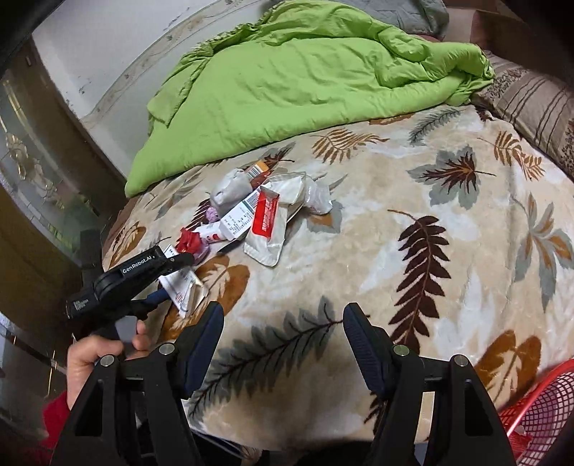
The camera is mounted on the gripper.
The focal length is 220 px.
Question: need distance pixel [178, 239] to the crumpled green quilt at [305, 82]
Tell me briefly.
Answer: Best guess: 0.496 metres.

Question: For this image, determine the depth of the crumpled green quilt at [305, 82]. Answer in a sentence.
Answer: I'd say 0.458 metres.

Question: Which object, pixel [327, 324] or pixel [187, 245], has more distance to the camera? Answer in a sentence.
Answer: Pixel [187, 245] is the farther one.

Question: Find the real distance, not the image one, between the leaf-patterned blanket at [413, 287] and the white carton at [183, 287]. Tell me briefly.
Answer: Roughly 0.266 metres.

